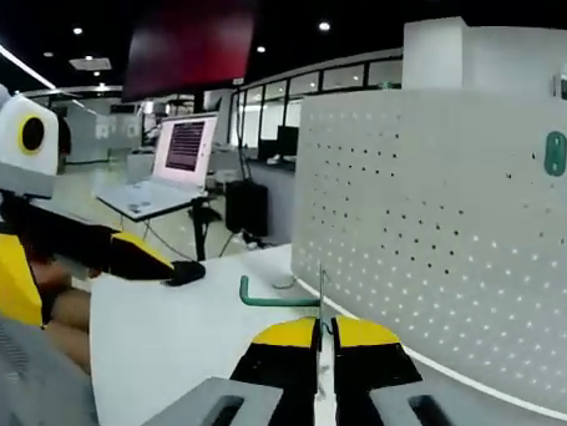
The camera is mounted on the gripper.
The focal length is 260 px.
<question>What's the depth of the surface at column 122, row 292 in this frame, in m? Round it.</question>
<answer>The depth is 0.44 m.</answer>
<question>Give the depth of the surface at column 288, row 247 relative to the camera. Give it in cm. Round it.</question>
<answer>Its depth is about 72 cm.</answer>
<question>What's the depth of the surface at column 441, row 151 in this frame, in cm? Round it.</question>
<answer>It's about 26 cm away.</answer>
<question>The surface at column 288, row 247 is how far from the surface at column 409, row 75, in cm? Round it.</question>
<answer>It's about 254 cm.</answer>
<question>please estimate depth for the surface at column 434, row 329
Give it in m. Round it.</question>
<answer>It's 0.29 m away.</answer>
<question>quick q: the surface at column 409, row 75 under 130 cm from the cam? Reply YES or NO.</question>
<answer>NO</answer>
